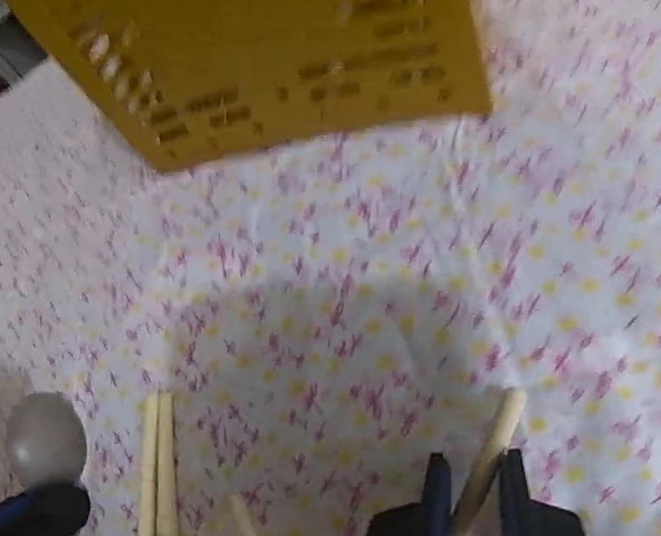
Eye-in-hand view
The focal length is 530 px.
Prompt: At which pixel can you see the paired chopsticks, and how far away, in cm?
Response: (157, 493), 16.5cm

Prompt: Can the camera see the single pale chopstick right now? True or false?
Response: True

